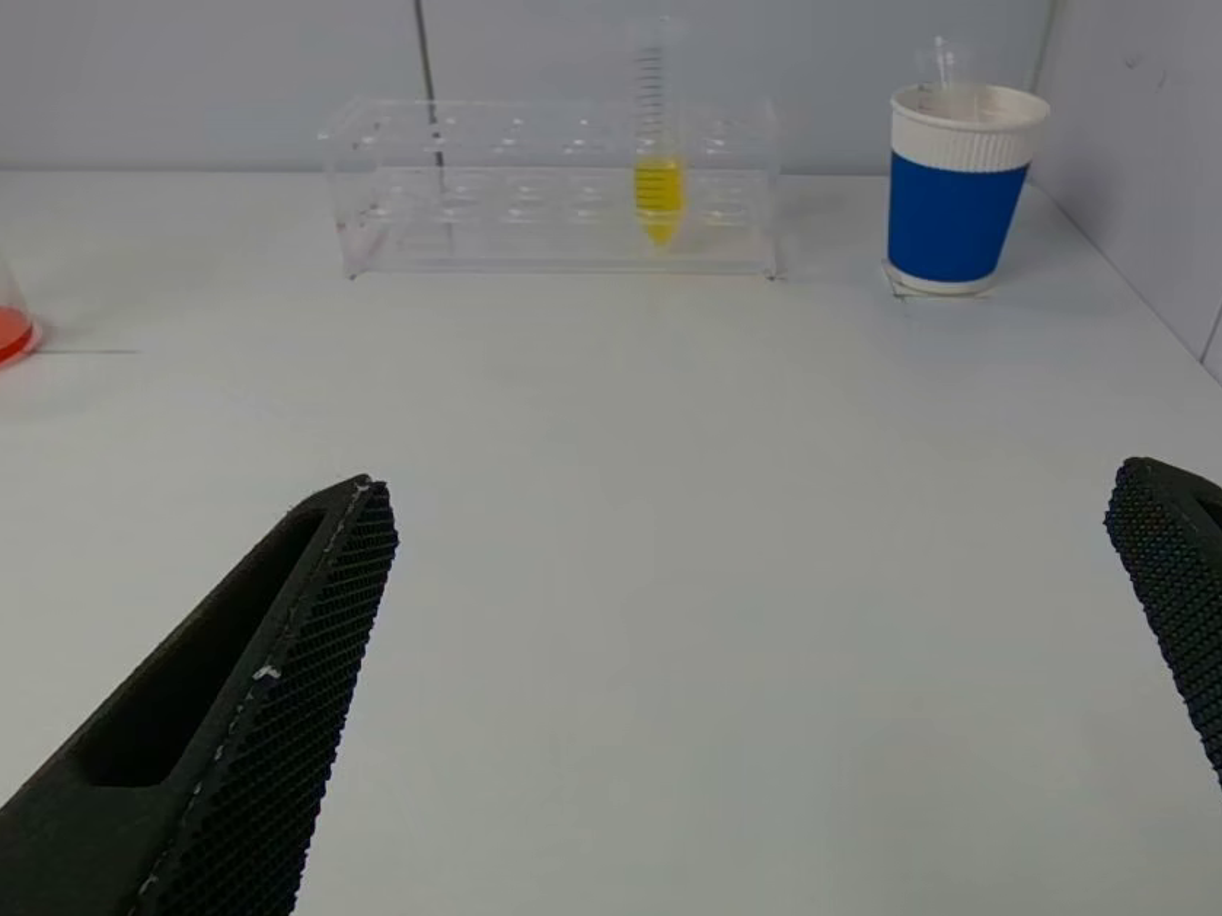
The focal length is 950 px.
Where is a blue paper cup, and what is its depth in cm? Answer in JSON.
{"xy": [966, 125], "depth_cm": 44.1}
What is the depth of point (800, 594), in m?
0.317
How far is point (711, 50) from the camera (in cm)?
61.6
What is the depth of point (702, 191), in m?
0.528
